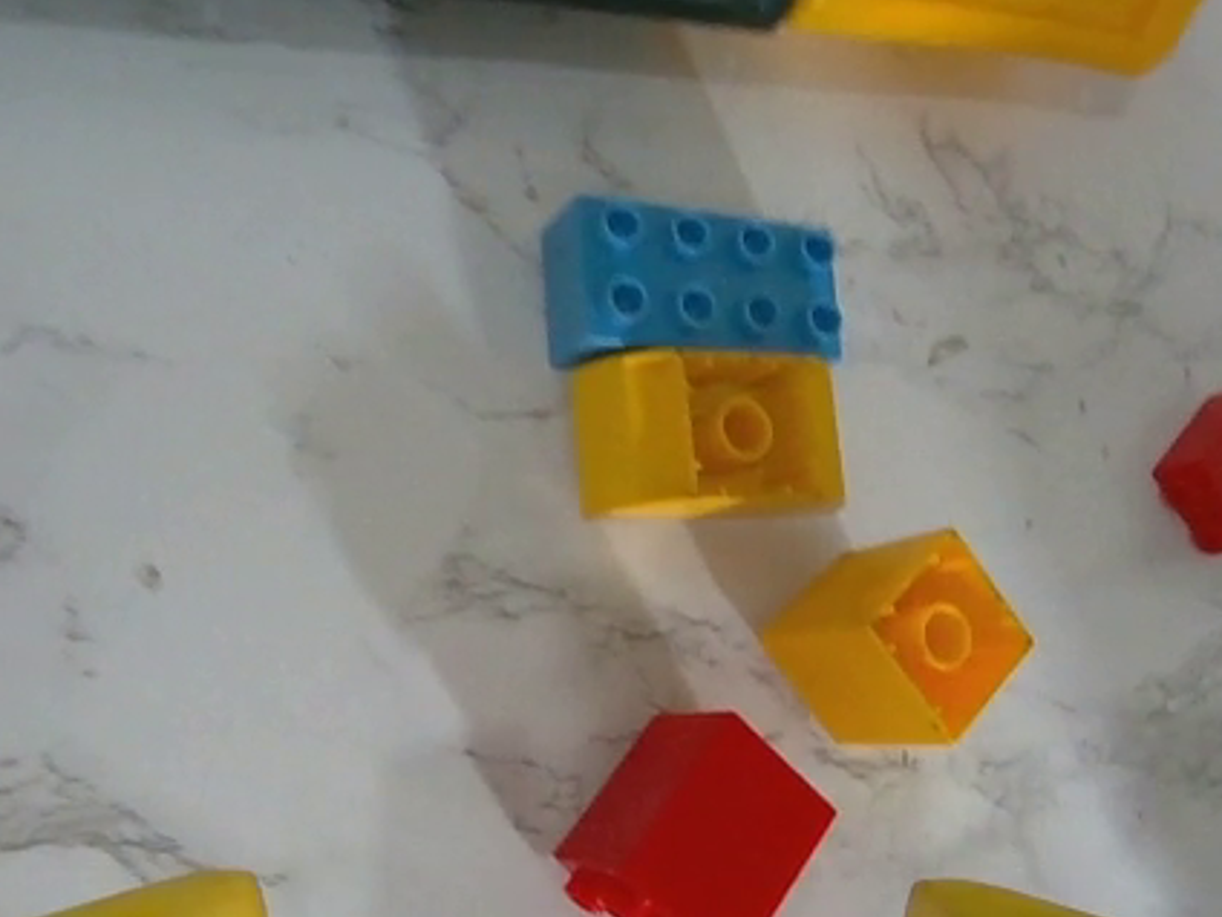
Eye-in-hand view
Tell me the width of the blue brick at (641,272) in the real world.
Around 2.9 centimetres

Please tell me the depth of the yellow brick at (678,431) as seen from the camera.
Around 22.9 centimetres

How long does the yellow brick at (678,431) measure from end to end?
Around 5.8 centimetres

Would you mind estimating how wide the yellow brick at (678,431) is?
Around 3.3 centimetres

